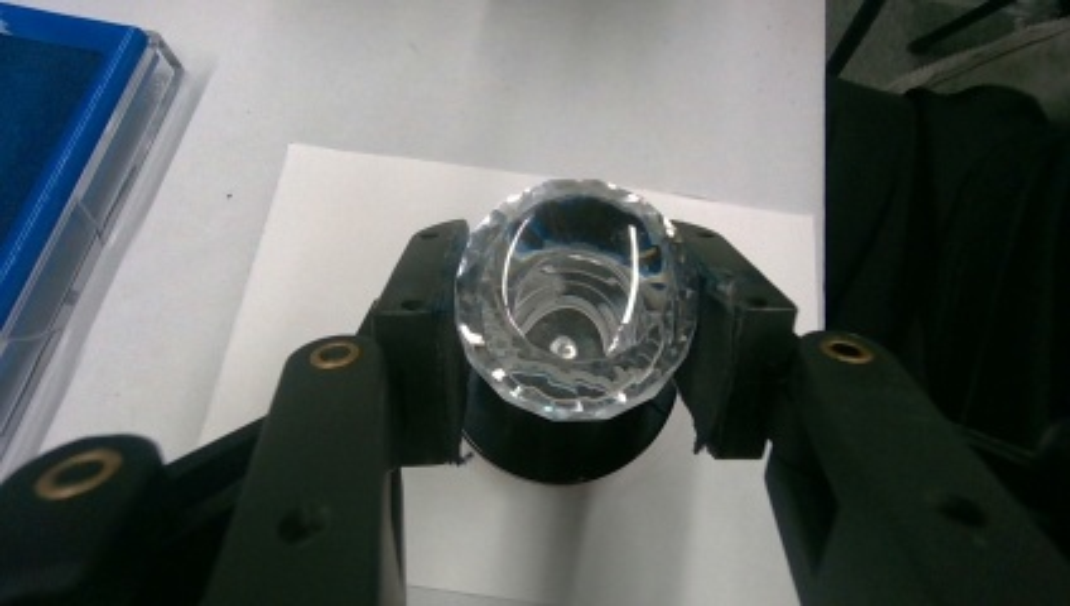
Check whether the width of the faceted crystal knob is under 0.02 m. True or false?
False
Could you estimate how far the faceted crystal knob is from the camera?
0.093 m
